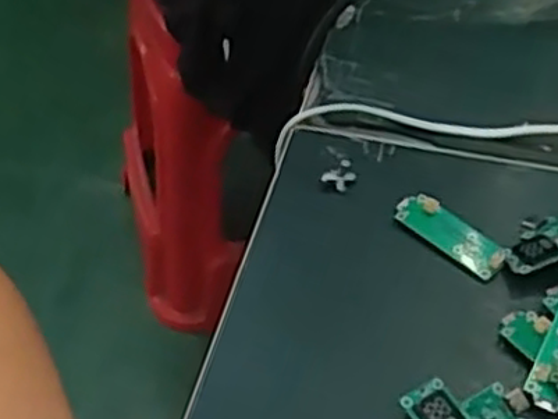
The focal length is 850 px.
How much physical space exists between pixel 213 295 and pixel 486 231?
825mm

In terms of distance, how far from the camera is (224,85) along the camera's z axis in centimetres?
89.1

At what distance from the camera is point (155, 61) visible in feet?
3.529

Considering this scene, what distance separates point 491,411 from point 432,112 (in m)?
0.161

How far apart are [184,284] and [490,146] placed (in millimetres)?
810

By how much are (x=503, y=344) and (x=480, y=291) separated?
26mm

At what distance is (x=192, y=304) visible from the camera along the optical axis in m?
1.194

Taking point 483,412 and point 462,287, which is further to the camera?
point 462,287

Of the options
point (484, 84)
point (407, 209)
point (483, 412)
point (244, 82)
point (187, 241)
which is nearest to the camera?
point (483, 412)

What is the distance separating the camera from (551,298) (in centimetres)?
35.0

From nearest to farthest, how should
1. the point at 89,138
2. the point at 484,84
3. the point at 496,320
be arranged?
the point at 496,320
the point at 484,84
the point at 89,138

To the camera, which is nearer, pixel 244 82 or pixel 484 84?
pixel 484 84

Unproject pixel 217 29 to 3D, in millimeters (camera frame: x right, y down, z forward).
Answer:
(-61, -174, 839)

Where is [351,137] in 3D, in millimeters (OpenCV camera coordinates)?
(34, -35, 423)

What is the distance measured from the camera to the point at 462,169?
41.0 centimetres

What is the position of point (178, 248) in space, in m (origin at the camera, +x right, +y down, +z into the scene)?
(-0.137, 0.053, 1.151)

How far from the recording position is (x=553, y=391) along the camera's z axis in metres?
0.321

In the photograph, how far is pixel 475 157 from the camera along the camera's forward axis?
413 millimetres

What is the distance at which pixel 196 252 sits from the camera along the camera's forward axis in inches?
44.67

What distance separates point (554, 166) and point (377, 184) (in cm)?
8.1

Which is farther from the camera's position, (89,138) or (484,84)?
(89,138)

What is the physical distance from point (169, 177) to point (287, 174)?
72.3cm

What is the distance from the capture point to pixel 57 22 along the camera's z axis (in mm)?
1843
